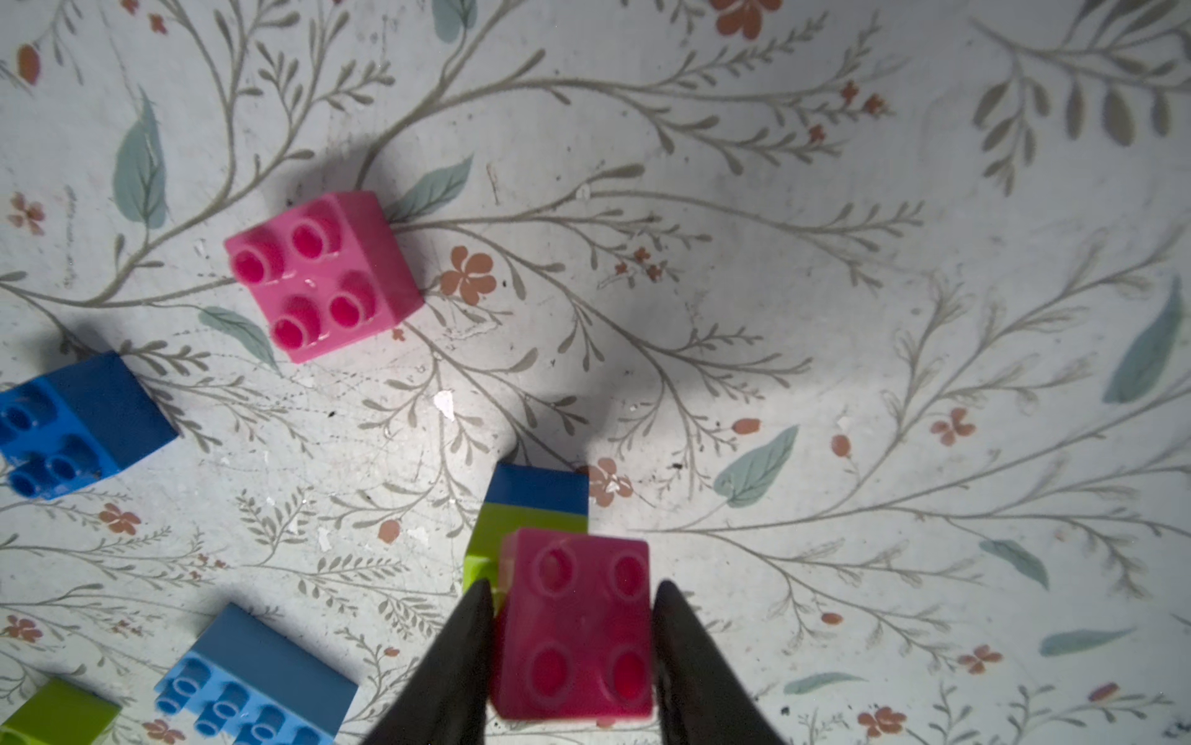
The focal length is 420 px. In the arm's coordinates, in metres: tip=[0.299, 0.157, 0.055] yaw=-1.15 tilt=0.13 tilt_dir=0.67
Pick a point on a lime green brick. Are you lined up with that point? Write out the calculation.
Lime green brick: at (502, 518)
Where the gripper would land: (581, 602)
Gap right in the picture ≈ -0.023 m
Gap up in the picture ≈ 0.002 m
Picture right, in the arm's axes = (cos(yaw), sin(yaw)) = (cos(-1.15), sin(-1.15)) = (0.408, -0.913)
Picture up, in the arm's axes = (-sin(yaw), cos(yaw)) = (0.913, 0.408)
Move = gap right × picture right + gap up × picture up = -0.023 × (0.408, -0.913) + 0.002 × (0.913, 0.408) = (-0.008, 0.022) m
Goal = tip + move = (0.299, 0.157) + (-0.008, 0.022) = (0.291, 0.179) m
Distance to move = √((-0.008)² + 0.022²) = 0.023 m
Lined up (within 0.02 m)? 0.023 ≥ 0.02, so no
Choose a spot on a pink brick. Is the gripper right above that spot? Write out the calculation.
Pink brick: at (320, 267)
Where the gripper would land: (581, 602)
Gap right in the picture ≈ -0.065 m
Gap up in the picture ≈ 0.066 m
Picture right, in the arm's axes = (cos(yaw), sin(yaw)) = (cos(-1.15), sin(-1.15)) = (0.408, -0.913)
Picture up, in the arm's axes = (-sin(yaw), cos(yaw)) = (0.913, 0.408)
Move = gap right × picture right + gap up × picture up = -0.065 × (0.408, -0.913) + 0.066 × (0.913, 0.408) = (0.034, 0.086) m
Goal = tip + move = (0.299, 0.157) + (0.034, 0.086) = (0.333, 0.243) m
Distance to move = √(0.034² + 0.086²) = 0.092 m
Lined up (within 0.02 m)? 0.092 ≥ 0.02, so no
